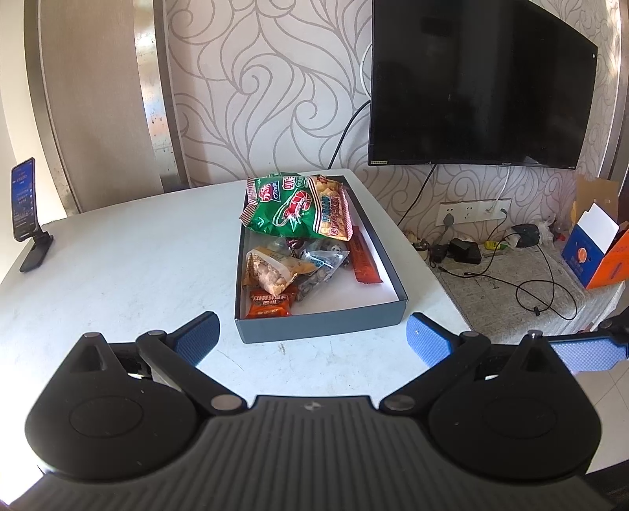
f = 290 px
the spot at pixel x=466, y=280 observed depth - 33.7 inches.
depth at the grey box located at x=315, y=322 - 10.9 inches.
the white table located at x=118, y=267/the spot at pixel x=219, y=347 farther from lens - The white table located at x=118, y=267.
range to the spot at pixel x=433, y=345 - 4.0 inches.
the snacks located at x=299, y=232 distance to camera - 13.9 inches.
camera-to-spot at pixel x=113, y=210 distance - 21.0 inches.
